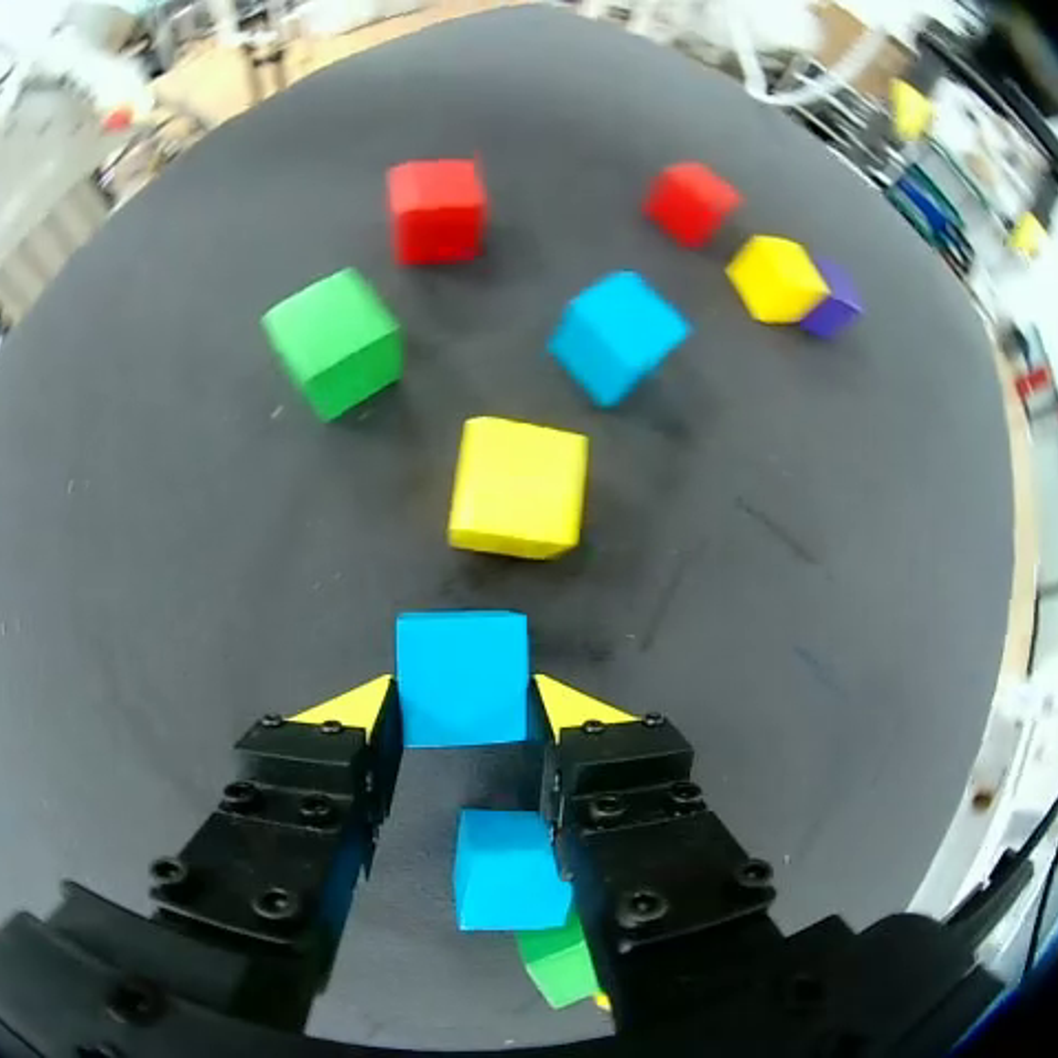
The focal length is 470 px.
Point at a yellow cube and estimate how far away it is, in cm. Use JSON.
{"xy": [521, 472], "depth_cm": 11.6}
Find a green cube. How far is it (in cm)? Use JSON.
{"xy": [336, 336], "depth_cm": 12.0}
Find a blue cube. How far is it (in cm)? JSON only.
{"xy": [620, 329], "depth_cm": 13.1}
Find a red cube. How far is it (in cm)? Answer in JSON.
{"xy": [437, 199], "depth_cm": 13.6}
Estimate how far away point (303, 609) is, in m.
0.132
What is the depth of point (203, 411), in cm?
14.1
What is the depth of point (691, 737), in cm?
13.6
